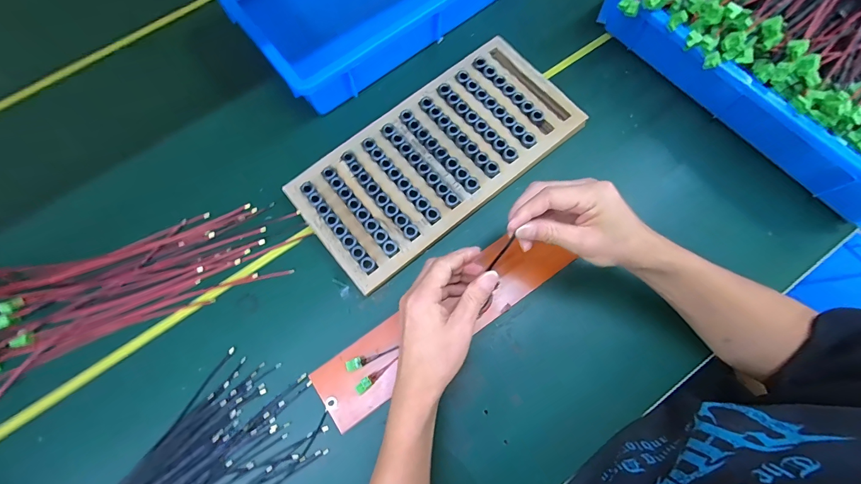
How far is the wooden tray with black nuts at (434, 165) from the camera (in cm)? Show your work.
Opposite edges: (321, 242), (538, 71)
Actual size ≈ 35.7 cm
Size in the image = sqrt((538 - 321)^2 + (242 - 71)^2) = 276 px
Focal length ≈ 360 px
Distance from the camera = focal length * actual size / size in the image = 360 * 35.7 / 276 = 46.6 cm
